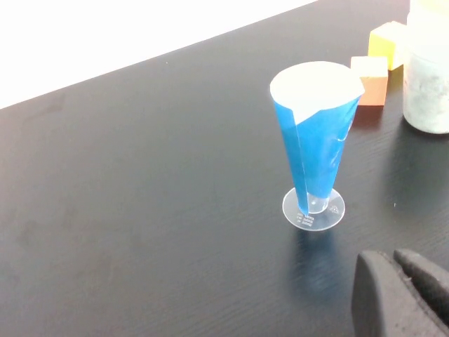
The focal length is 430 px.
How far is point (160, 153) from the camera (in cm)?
47.1
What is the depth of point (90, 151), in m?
0.492
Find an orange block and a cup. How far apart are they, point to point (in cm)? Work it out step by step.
Orange block: pixel (372, 68), depth ≈ 44.2 cm
Cup: pixel (316, 95), depth ≈ 27.9 cm
Difference across the image ≈ 10.7 cm
Depth difference = 44.2 − 27.9 = 16.3 cm
Total distance = √(difference across the image² + depth difference²) = √(10.7² + 16.3²) = 19.5 cm
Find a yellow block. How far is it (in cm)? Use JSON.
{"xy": [387, 38], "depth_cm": 47.3}
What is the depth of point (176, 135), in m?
0.491
